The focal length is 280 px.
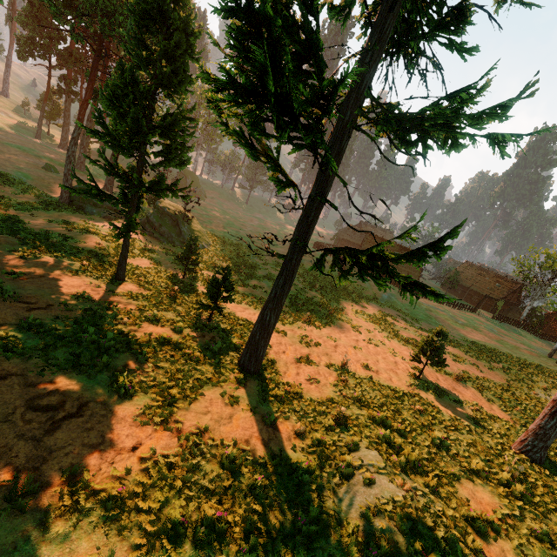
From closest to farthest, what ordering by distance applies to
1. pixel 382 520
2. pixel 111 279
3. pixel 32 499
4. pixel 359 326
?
pixel 32 499 < pixel 382 520 < pixel 111 279 < pixel 359 326

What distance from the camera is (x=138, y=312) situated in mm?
13523

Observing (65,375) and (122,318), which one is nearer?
(65,375)

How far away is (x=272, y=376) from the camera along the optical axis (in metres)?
12.2

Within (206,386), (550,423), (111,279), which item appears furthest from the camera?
(111,279)

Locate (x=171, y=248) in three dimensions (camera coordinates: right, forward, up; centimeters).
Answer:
(-1088, 2819, 304)

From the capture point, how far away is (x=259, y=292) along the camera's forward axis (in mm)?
24344

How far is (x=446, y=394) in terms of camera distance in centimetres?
1616

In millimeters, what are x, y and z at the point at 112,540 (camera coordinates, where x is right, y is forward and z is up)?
(-2979, 5004, -4715)

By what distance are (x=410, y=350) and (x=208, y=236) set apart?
86.9 feet

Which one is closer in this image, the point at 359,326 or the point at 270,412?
the point at 270,412

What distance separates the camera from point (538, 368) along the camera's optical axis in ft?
86.4

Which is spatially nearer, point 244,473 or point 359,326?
point 244,473

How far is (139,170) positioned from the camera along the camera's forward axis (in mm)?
14352

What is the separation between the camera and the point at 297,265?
1068 centimetres

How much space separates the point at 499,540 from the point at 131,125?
19.4 metres

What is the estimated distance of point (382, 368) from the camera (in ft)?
56.5

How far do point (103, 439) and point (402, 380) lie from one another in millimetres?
15116

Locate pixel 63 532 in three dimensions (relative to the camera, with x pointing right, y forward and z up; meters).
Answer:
(-3.74, 4.86, -4.43)

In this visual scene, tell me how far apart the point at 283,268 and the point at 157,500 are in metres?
7.57

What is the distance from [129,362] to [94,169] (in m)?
50.1

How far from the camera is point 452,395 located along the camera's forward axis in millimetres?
16594

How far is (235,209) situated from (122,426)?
64.2 meters
